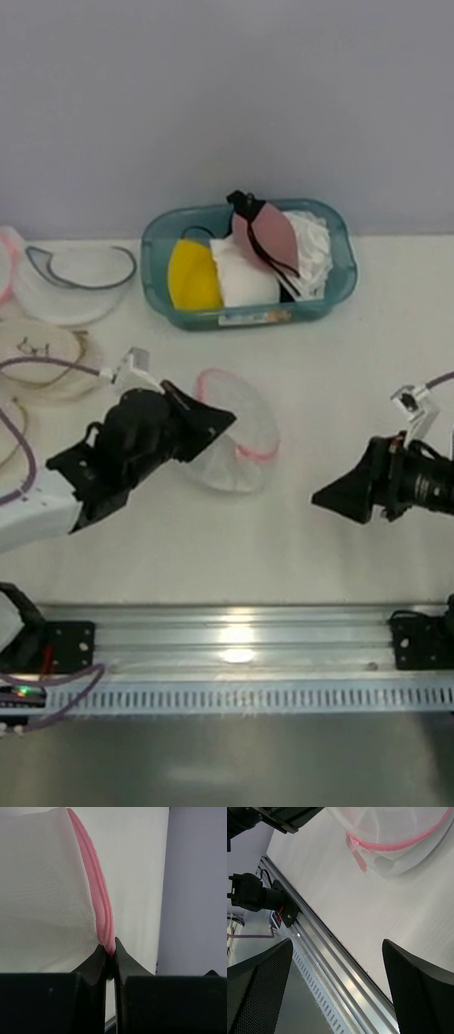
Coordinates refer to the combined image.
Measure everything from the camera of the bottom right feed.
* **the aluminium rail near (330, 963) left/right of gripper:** left
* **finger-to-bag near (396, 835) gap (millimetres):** 145
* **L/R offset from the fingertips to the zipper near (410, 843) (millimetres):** 87 right
